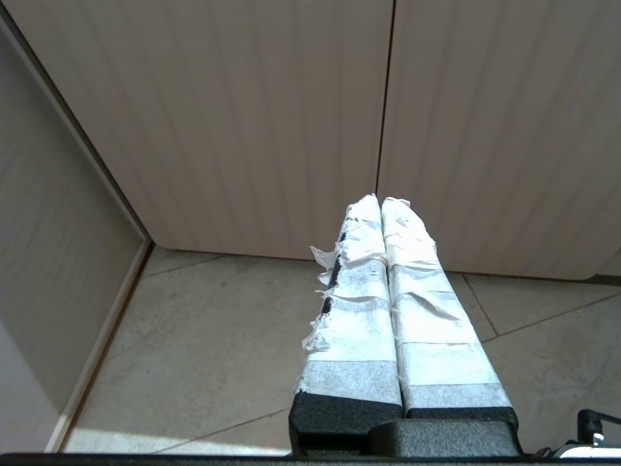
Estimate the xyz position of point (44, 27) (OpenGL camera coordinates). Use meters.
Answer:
(-0.296, 0.231, -0.502)

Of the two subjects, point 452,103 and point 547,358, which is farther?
point 547,358

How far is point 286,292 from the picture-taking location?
85.9 cm

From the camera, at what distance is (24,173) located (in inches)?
23.50

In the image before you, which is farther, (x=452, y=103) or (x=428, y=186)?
(x=428, y=186)

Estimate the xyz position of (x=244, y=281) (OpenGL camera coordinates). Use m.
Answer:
(-0.132, -0.100, -0.884)

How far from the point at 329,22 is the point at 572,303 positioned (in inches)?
28.14

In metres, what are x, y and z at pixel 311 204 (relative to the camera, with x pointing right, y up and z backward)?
(0.004, 0.047, -0.704)

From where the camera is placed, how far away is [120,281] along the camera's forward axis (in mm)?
842

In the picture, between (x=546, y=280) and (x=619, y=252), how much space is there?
0.476ft

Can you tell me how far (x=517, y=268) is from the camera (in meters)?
0.771

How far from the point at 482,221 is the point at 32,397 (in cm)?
74.1

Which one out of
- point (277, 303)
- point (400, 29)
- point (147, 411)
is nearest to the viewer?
point (400, 29)

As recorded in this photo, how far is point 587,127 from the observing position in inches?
19.57

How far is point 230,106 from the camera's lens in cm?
55.4

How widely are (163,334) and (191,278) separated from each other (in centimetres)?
12.9

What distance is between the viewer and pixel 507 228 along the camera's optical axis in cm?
68.1

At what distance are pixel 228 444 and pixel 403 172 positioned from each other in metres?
0.514

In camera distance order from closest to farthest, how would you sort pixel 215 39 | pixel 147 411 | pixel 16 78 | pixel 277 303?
pixel 215 39
pixel 16 78
pixel 147 411
pixel 277 303

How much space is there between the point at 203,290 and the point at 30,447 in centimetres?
35.9

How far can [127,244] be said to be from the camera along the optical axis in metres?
0.861

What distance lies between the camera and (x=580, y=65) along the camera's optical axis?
0.435 meters

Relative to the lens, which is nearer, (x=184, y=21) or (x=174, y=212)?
(x=184, y=21)
